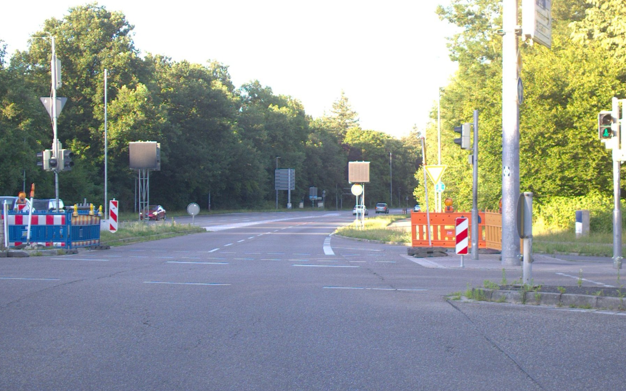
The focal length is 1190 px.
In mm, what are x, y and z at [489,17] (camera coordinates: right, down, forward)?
(10604, -10596, 71600)

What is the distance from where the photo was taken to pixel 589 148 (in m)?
51.2

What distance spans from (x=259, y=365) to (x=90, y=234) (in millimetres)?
22578

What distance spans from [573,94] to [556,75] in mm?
1567

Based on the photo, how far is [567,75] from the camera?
53627 millimetres

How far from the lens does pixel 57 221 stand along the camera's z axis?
31.0 m

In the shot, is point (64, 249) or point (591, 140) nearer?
point (64, 249)

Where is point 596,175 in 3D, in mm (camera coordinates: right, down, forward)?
(12019, -841, 50570)

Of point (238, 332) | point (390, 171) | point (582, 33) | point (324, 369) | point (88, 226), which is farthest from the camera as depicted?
point (390, 171)

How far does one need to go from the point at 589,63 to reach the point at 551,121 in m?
4.35

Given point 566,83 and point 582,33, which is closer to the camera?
point 566,83

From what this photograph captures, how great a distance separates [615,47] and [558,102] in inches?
175

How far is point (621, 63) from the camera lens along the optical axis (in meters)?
53.9

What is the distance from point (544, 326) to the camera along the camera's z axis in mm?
12584

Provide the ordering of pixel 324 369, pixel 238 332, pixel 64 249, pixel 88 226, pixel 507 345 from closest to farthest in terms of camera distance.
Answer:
pixel 324 369
pixel 507 345
pixel 238 332
pixel 64 249
pixel 88 226

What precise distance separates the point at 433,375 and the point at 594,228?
36.1 m

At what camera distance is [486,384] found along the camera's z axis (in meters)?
8.86

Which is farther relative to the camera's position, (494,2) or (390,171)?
(494,2)

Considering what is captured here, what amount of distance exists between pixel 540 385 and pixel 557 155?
44439mm

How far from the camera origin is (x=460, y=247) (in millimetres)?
24836

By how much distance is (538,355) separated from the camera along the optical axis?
414 inches

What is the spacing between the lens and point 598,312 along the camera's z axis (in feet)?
46.5

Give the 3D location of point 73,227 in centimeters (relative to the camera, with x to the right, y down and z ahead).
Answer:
(-696, 92, 3450)
